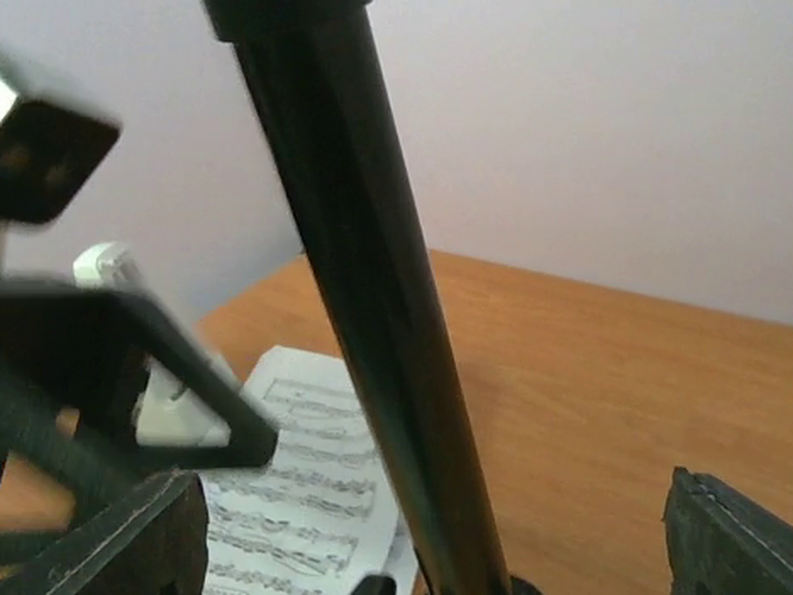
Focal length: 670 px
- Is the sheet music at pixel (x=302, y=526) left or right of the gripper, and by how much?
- 0.101 meters left
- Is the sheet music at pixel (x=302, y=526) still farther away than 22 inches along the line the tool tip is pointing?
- Nope
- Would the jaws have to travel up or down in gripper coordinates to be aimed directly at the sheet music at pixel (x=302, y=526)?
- Down
